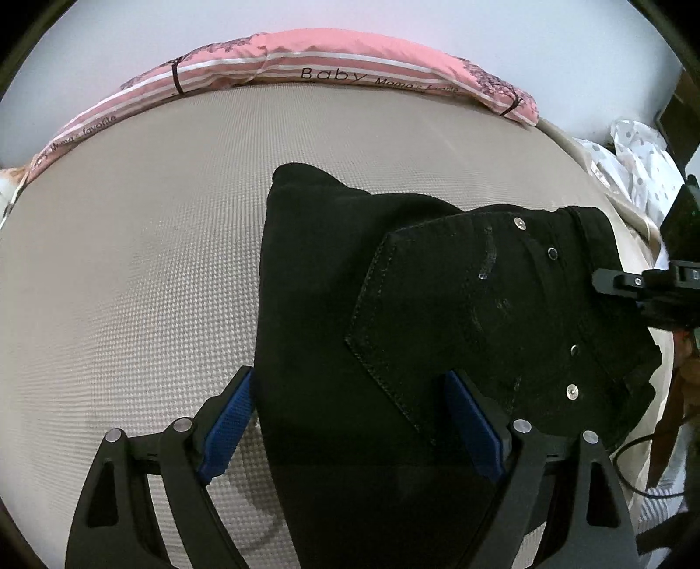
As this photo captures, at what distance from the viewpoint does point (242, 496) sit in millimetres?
94

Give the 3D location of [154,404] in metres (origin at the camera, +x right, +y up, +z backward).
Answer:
(-0.105, -0.058, -0.107)

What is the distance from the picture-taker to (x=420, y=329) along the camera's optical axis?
4.36 inches

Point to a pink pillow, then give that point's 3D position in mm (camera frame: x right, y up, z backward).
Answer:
(306, 66), at (-62, 321, -272)

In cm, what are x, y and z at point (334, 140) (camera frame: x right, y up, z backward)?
(-1.6, 14.9, -22.8)

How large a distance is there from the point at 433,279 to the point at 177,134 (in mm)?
305

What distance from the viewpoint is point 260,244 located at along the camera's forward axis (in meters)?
0.161

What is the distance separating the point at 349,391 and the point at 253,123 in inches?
10.98

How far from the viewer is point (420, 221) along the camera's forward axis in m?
0.133

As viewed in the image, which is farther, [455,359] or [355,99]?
[355,99]

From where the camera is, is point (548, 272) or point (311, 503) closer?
point (311, 503)

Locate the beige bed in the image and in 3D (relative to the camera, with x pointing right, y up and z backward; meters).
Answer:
(131, 263), at (-0.152, 0.023, -0.141)

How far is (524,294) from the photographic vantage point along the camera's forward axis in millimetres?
121

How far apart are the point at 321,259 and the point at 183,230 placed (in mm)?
114

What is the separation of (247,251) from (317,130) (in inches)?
6.41

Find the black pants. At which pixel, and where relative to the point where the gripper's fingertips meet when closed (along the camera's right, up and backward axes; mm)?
[438, 307], offset (38, 30, 16)

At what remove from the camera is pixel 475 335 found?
0.369ft

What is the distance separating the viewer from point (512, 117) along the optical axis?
1.260 ft

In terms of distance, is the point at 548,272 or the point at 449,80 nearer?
the point at 548,272

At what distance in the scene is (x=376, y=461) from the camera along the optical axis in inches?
3.52
